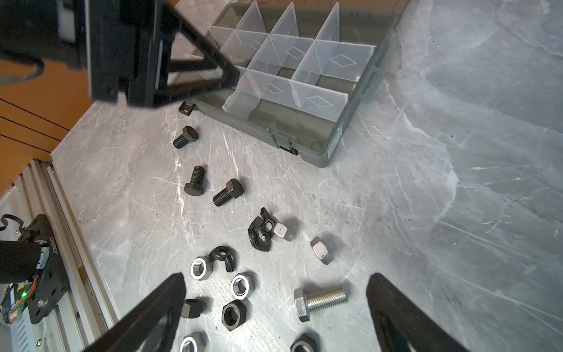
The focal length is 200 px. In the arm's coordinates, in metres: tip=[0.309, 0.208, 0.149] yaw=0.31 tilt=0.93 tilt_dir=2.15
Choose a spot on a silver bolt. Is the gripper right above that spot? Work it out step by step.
Silver bolt: pixel (319, 299)
Going straight down, the gripper lands at: (314, 272)
Error right in the image ≈ 0.005 m
Error up in the image ≈ -0.021 m
Image right, in the arm's axes = (cos(yaw), sin(yaw)) = (cos(0.31), sin(0.31)) = (0.952, 0.305)
Image up, in the arm's axes = (-sin(yaw), cos(yaw)) = (-0.305, 0.952)
Move = error right * image right + error up * image up = 0.005 * (0.952, 0.305) + (-0.021) * (-0.305, 0.952) = (0.011, -0.018) m
Goal = tip + move = (0.309, 0.208) + (0.011, -0.018) = (0.320, 0.190) m
Distance to move = sqrt(0.011^2 + (-0.018)^2) = 0.021 m
Lined up (within 0.02 m)? 0.021 >= 0.02, so no
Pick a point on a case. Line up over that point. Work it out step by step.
Case: pixel (329, 143)
Going straight down, the gripper lands at: (314, 272)
Error right in the image ≈ 0.032 m
Error up in the image ≈ 0.118 m
Image right, in the arm's axes = (cos(yaw), sin(yaw)) = (cos(0.31), sin(0.31)) = (0.952, 0.305)
Image up, in the arm's axes = (-sin(yaw), cos(yaw)) = (-0.305, 0.952)
Move = error right * image right + error up * image up = 0.032 * (0.952, 0.305) + 0.118 * (-0.305, 0.952) = (-0.006, 0.122) m
Goal = tip + move = (0.309, 0.208) + (-0.006, 0.122) = (0.303, 0.330) m
Distance to move = sqrt((-0.006)^2 + 0.122^2) = 0.122 m
Lined up already (within 0.02 m)? 0.122 >= 0.02, so no
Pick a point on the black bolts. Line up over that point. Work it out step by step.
Black bolts: pixel (194, 179)
Going straight down, the gripper lands at: (314, 272)
Error right in the image ≈ -0.164 m
Error up in the image ≈ 0.115 m
Image right, in the arm's axes = (cos(yaw), sin(yaw)) = (cos(0.31), sin(0.31)) = (0.952, 0.305)
Image up, in the arm's axes = (-sin(yaw), cos(yaw)) = (-0.305, 0.952)
Move = error right * image right + error up * image up = -0.164 * (0.952, 0.305) + 0.115 * (-0.305, 0.952) = (-0.191, 0.059) m
Goal = tip + move = (0.309, 0.208) + (-0.191, 0.059) = (0.118, 0.267) m
Distance to move = sqrt((-0.191)^2 + 0.059^2) = 0.200 m
Lined up already (within 0.02 m)? 0.200 >= 0.02, so no
